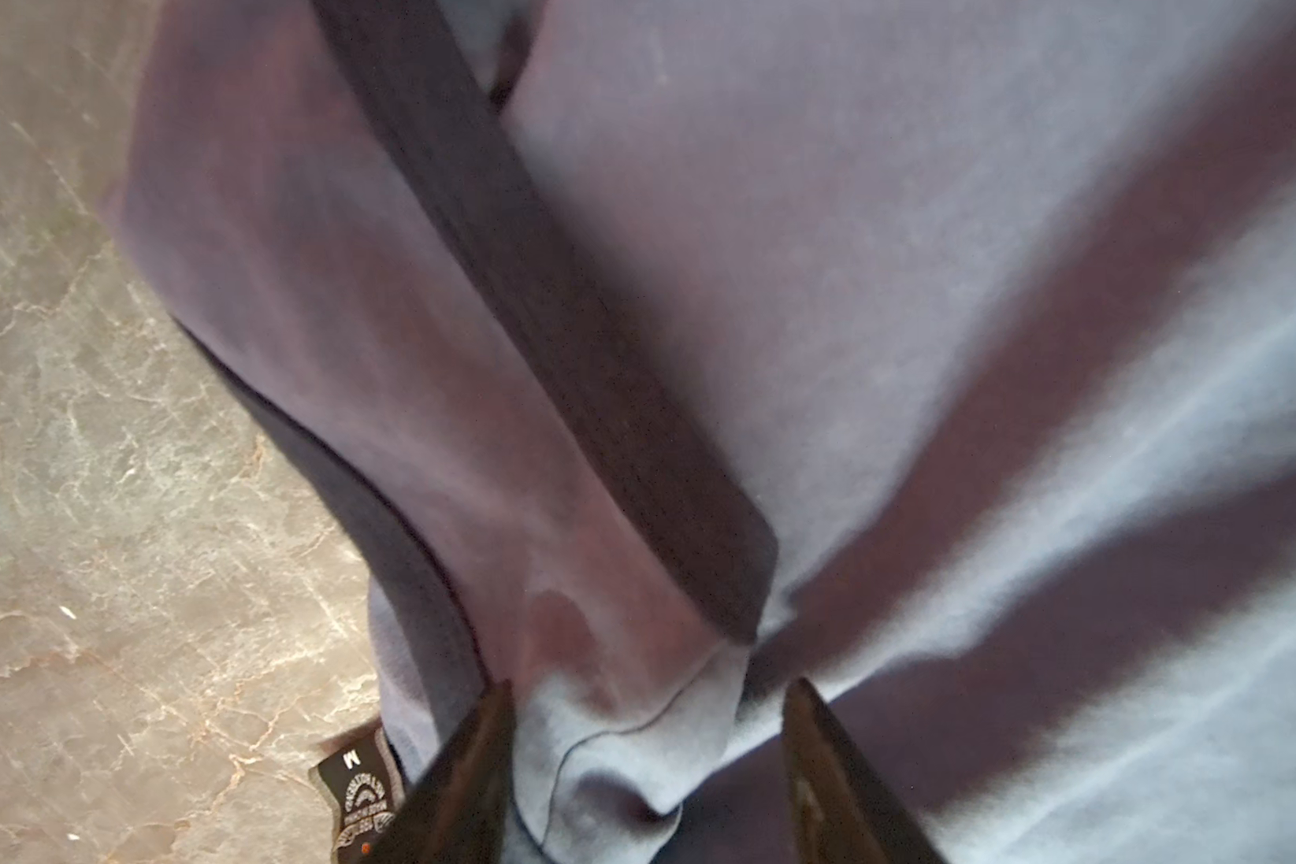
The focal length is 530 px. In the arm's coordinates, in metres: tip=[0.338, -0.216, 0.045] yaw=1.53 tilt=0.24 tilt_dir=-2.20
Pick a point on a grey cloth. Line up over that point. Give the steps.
Grey cloth: at (986, 209)
Where the gripper would land: (671, 608)
Offset right in the image: about 0.048 m
Offset up in the image: about 0.079 m
Image right, in the arm's axes = (cos(yaw), sin(yaw)) = (cos(1.53), sin(1.53)) = (0.041, 0.999)
Image up, in the arm's axes = (-sin(yaw), cos(yaw)) = (-0.999, 0.041)
Move = offset right * image right + offset up * image up = 0.048 * (0.041, 0.999) + 0.079 * (-0.999, 0.041) = (-0.077, 0.051) m
Goal = tip + move = (0.338, -0.216) + (-0.077, 0.051) = (0.261, -0.165) m
Distance to move = sqrt((-0.077)^2 + 0.051^2) = 0.092 m
Already lined up (within 0.02 m)? 0.092 >= 0.02, so no
